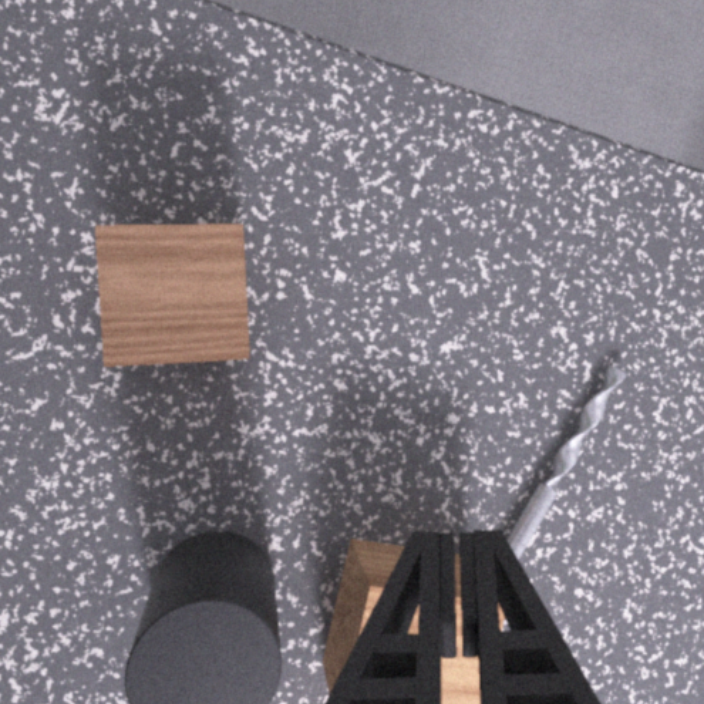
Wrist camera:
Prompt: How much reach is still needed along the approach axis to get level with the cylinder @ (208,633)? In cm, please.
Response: 3.4 cm

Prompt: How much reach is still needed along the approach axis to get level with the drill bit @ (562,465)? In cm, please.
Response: 11.1 cm

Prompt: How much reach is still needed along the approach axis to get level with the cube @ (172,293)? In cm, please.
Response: 8.5 cm

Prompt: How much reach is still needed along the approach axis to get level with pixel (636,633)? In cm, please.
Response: 9.3 cm

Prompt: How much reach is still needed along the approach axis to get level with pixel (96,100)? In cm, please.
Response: 13.5 cm

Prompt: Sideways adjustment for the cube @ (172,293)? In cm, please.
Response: 7.0 cm to the left

